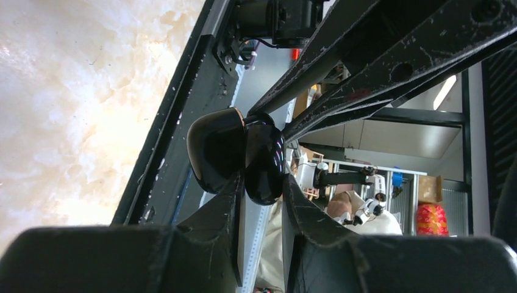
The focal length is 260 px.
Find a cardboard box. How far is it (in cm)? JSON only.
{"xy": [430, 183], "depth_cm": 354.6}
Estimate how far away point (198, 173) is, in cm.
14.4
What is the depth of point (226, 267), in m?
0.079
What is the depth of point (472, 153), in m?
3.786
